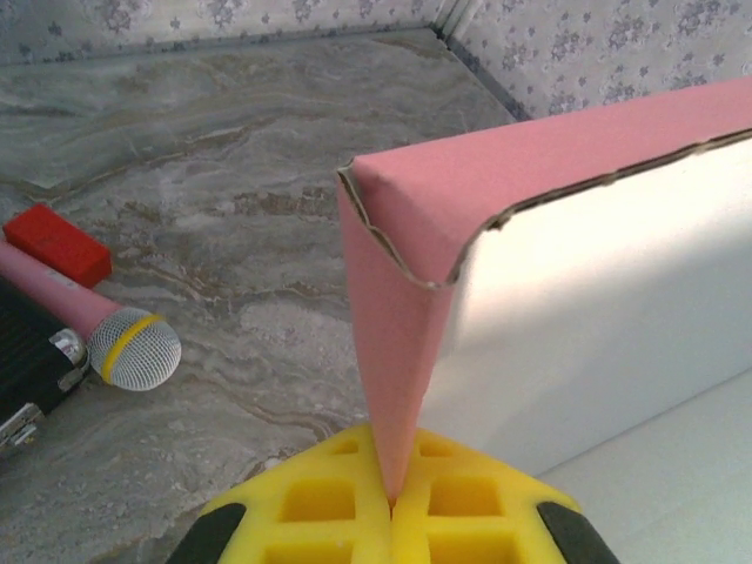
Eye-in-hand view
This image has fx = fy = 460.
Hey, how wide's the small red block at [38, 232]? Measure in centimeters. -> 3.3 centimeters
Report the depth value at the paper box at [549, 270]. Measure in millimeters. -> 94 millimeters
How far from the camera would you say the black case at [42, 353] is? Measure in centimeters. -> 24.6 centimeters
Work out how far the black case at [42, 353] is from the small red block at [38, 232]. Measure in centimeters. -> 11.2 centimeters
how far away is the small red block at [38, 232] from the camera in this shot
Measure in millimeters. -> 313 millimeters
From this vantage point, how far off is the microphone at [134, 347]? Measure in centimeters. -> 28.3 centimeters
